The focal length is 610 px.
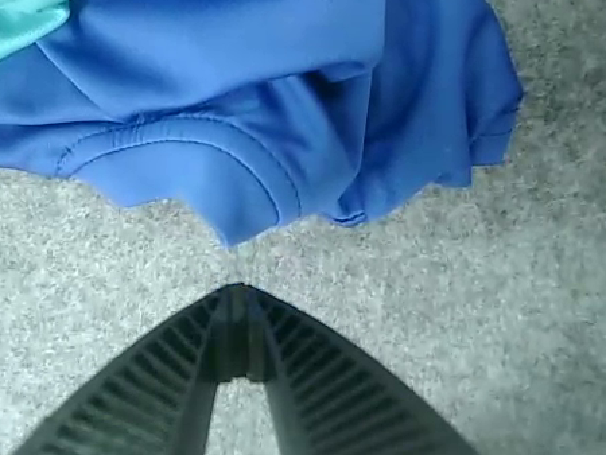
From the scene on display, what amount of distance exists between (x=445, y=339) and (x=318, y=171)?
0.084 meters

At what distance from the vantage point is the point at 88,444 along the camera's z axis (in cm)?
8.7

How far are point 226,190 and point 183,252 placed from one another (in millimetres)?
65

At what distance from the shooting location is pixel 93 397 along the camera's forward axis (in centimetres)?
9.8

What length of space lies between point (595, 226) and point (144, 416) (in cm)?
16.2

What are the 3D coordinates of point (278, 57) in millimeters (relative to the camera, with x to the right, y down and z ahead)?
(-6, -44, 153)

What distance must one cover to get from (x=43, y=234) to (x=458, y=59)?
0.152 metres

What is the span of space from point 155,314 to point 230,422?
0.049 meters

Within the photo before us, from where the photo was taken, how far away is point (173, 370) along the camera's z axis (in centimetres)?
10.5

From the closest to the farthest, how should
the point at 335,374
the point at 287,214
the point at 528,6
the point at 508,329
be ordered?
the point at 335,374, the point at 287,214, the point at 528,6, the point at 508,329

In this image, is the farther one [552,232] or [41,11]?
[552,232]

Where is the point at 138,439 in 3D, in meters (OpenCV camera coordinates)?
(-0.024, 0.031, 0.089)

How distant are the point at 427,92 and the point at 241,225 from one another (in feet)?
0.219

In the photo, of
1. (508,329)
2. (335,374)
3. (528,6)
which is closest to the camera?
(335,374)

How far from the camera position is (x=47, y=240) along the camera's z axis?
21.5cm

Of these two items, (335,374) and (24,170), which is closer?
(335,374)

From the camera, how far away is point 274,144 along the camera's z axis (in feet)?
0.516

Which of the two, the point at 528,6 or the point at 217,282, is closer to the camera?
the point at 528,6

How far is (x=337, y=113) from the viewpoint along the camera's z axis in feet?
0.542

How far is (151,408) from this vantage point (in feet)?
0.313

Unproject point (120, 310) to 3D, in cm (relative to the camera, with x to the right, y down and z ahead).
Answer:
(-6.6, 3.0, 21.8)

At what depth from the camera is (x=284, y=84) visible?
160 mm

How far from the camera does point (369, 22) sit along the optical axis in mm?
148
